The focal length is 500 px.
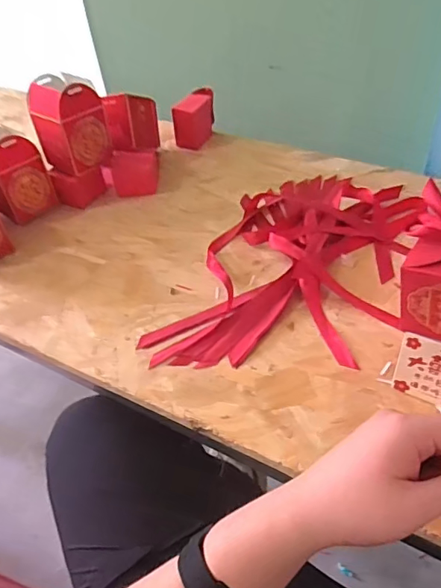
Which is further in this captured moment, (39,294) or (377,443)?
(39,294)

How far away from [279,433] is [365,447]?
0.226 metres

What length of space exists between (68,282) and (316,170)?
450 millimetres

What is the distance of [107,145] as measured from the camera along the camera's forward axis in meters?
0.885

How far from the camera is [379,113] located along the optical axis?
1.210 m

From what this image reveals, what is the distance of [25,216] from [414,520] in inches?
30.52

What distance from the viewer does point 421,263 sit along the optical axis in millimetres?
430

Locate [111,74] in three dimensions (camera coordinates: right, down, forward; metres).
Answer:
(-0.261, -0.498, 1.392)

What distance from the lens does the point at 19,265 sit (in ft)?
2.588

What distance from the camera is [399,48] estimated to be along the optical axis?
45.31 inches

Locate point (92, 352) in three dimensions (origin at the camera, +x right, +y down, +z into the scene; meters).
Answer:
(-0.158, 0.079, 0.622)

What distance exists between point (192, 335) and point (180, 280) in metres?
0.120

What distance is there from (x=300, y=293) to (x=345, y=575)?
74.0 centimetres

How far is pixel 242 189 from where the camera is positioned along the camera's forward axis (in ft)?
2.856

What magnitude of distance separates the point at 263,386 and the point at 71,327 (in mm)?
271

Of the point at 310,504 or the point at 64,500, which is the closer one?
the point at 310,504

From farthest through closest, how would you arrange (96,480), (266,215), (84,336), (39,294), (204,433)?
(266,215) → (39,294) → (84,336) → (96,480) → (204,433)

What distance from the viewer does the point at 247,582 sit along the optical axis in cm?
28.0

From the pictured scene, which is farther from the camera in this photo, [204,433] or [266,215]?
[266,215]

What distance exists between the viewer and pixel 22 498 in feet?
3.781

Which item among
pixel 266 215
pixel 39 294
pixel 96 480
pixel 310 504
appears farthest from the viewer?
pixel 266 215

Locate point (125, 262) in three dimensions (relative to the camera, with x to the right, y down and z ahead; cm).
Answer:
(-13.7, -3.5, 76.4)

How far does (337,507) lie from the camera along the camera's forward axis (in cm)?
26.7
